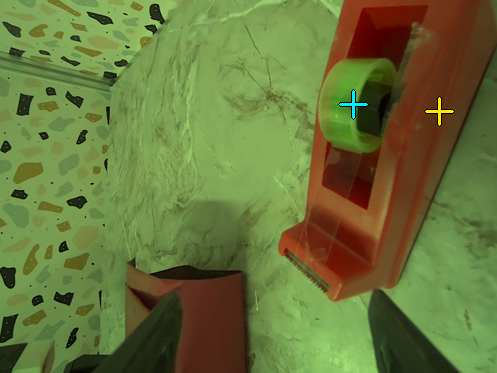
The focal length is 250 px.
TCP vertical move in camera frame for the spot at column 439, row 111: up
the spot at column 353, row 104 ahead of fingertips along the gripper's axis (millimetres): 44
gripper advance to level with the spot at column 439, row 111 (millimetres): 48
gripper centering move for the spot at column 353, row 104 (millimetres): 34 right, 58 up
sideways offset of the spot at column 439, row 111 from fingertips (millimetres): 75 right
